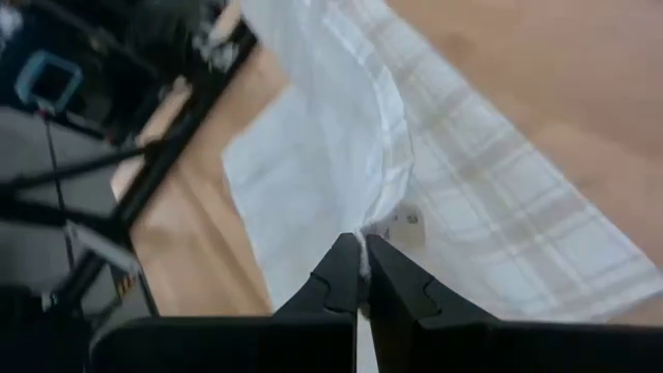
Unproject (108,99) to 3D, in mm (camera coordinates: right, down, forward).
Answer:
(-1680, -660, 2487)

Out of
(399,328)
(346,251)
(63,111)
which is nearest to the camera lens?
(399,328)

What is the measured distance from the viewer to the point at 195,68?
0.614m

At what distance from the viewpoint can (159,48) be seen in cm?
54.6

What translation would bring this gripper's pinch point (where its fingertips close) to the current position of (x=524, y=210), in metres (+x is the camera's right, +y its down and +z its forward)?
(0.170, 0.003, 0.204)

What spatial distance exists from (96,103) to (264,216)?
2.593 metres

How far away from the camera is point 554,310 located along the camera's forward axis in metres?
0.280

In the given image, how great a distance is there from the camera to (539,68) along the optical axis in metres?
0.343

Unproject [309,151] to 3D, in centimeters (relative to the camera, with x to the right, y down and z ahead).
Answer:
(-3.4, -5.2, 48.5)

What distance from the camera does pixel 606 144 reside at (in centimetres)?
29.4

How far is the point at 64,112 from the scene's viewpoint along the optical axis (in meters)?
2.207

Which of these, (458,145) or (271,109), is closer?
(458,145)

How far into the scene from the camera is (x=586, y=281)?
0.900 feet

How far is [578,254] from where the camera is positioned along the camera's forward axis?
0.282 metres

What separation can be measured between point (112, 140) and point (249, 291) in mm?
2719

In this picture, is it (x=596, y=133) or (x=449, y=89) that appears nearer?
(x=596, y=133)

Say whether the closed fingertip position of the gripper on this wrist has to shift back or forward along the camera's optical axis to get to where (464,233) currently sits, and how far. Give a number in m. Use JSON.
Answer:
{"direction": "forward", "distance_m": 0.227}

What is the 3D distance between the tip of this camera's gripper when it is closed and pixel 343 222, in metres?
0.310

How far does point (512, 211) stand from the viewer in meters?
0.319

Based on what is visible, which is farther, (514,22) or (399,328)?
(514,22)

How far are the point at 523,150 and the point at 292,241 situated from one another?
294 mm

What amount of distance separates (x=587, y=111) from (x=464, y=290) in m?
0.203

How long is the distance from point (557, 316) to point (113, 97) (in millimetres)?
3029

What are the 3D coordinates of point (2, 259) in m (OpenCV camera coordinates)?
(-2.338, 0.504, 2.357)

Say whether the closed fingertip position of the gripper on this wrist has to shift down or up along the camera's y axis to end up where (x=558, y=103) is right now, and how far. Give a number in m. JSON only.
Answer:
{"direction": "up", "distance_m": 0.102}

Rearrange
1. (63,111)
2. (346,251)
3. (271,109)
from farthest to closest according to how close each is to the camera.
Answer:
1. (63,111)
2. (271,109)
3. (346,251)

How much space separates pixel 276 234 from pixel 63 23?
2520mm
